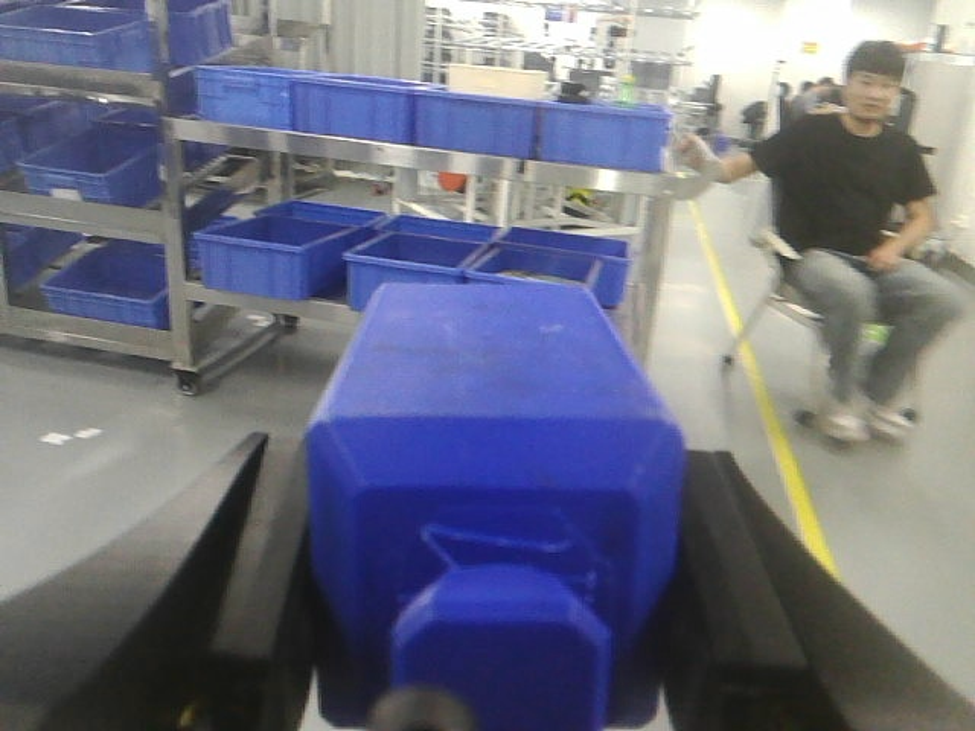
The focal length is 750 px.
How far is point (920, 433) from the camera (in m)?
2.619
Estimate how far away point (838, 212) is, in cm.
270.2
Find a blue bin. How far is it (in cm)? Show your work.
Pixel: (489, 430)
Endpoints: (310, 491), (681, 476)
Size in the image = √((681 − 310)² + (491 − 476)²) = 371 px
Real size ≈ 4.3 cm
Depth = focal length × real size / size in the image = 750 × 4.3 / 371 = 8.7 cm
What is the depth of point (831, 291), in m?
2.526
